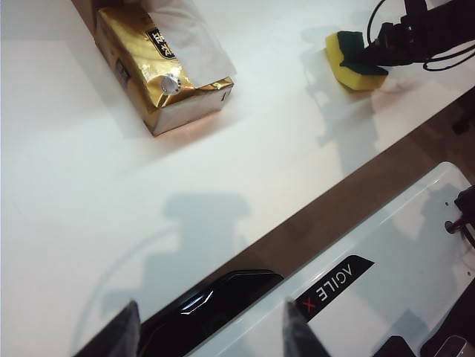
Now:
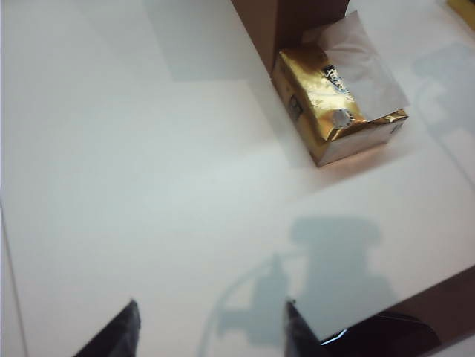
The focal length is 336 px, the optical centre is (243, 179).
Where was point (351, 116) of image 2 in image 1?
[179, 82]
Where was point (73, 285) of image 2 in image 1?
out of view
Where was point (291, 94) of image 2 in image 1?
[116, 57]
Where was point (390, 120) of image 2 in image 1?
[218, 88]
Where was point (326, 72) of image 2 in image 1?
[152, 35]
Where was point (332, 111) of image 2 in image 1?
[160, 76]
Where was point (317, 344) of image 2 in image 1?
on the gripper
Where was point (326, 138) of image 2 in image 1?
[156, 105]
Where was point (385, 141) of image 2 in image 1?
[218, 109]
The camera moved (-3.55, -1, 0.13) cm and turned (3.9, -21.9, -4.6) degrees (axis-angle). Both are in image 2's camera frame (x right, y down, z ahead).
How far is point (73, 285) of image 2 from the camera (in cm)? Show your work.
Match in image 1: out of view, so can't triangulate
Depth ~ 34.8 cm
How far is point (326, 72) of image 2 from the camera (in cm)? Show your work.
Match in image 1: (152, 35)
Lens distortion: small
Corrected for the turn = (152, 35) rotated by (-3.9, 21.9, 4.6) degrees = (294, 63)
Shift in x = 294 - 326 = -32 px
Pixels from centre = 294 - 243 = 51 px
Depth = (focal length * move right - pixels from centre * move ahead) / shift = (336 * (-3.55) - 51 * 0.13) / (-32) = (-1192.8 - 6.63) / (-32) = -1199.43 / (-32) = 37.5 cm
